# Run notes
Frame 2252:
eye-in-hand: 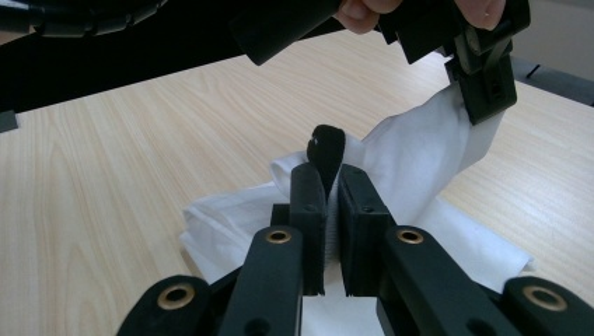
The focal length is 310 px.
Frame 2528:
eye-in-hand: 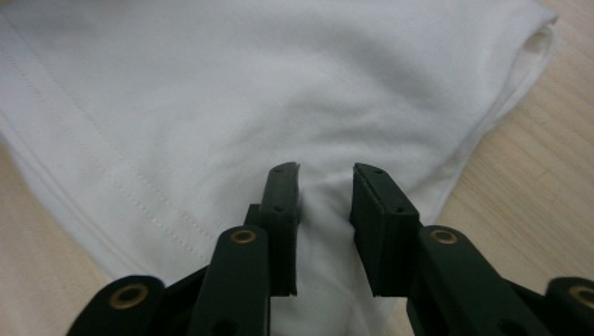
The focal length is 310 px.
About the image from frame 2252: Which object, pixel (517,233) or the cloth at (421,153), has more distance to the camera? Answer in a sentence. Pixel (517,233) sits farther back.
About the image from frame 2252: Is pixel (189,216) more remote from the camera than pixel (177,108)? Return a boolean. false
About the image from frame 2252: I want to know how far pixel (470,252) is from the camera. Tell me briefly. Looks like 209 mm.
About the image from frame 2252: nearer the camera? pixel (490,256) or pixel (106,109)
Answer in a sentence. Pixel (490,256) is the nearer one.
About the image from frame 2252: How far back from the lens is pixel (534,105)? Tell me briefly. Around 369 mm.
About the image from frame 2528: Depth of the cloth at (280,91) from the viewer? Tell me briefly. Estimated at 130 mm.
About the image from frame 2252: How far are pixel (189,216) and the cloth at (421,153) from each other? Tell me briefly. About 170 mm apart.
